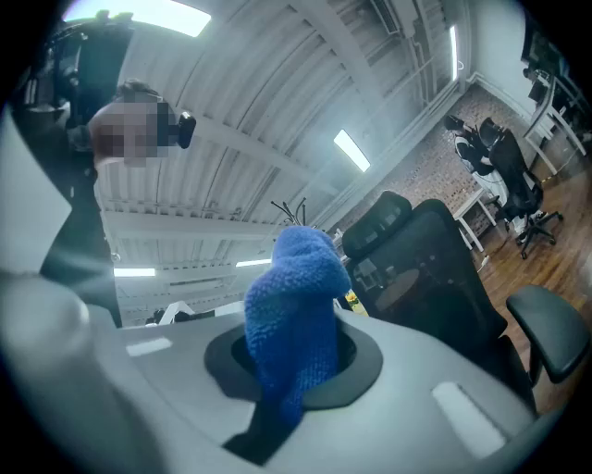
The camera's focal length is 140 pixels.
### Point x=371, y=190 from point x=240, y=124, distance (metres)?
That's roughly 2.771 metres.

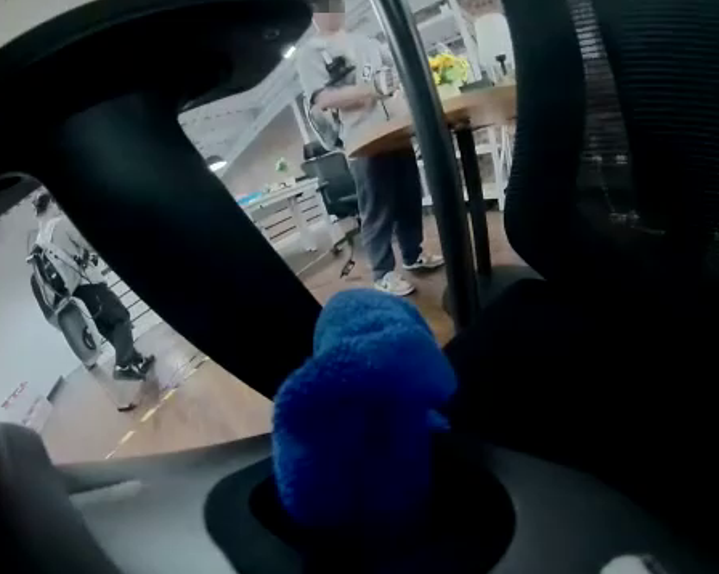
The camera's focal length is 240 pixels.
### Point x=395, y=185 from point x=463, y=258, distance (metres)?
That's roughly 0.848 metres.

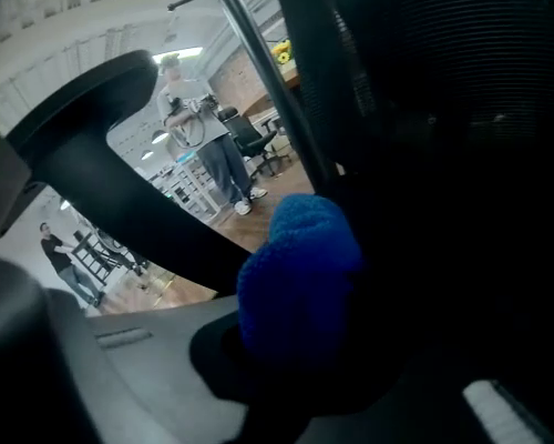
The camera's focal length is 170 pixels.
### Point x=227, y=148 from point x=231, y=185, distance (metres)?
That's roughly 0.343 metres.

